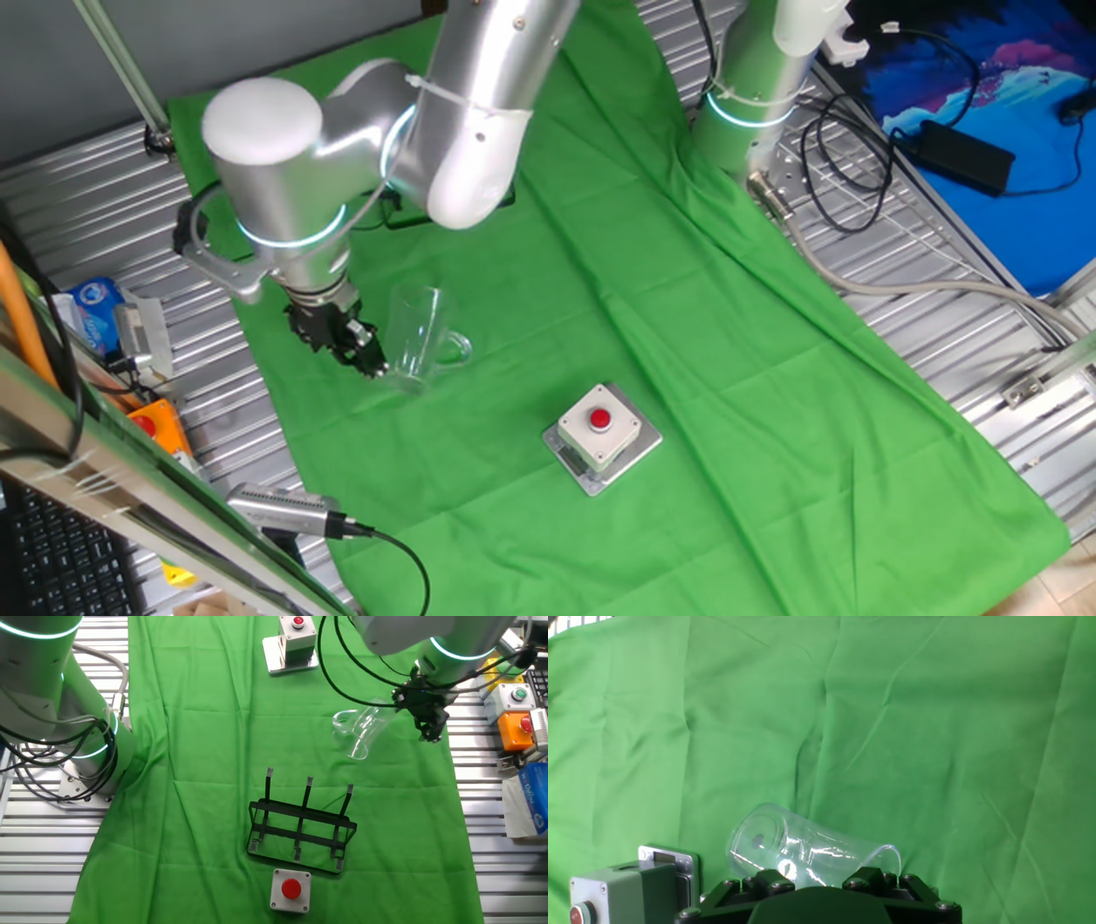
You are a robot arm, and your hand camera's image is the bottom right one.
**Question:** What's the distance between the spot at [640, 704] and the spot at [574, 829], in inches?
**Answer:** It comes to 10.2 inches.

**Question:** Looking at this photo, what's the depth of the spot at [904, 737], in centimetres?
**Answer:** About 31.3 centimetres from the camera.

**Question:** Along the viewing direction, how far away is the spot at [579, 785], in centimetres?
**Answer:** I'd say 59.1 centimetres.

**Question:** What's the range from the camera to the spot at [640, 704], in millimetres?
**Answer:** 495 millimetres.

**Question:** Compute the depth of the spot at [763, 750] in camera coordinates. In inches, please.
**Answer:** Maybe 15.5 inches.

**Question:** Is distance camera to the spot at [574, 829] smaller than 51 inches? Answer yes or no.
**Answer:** Yes

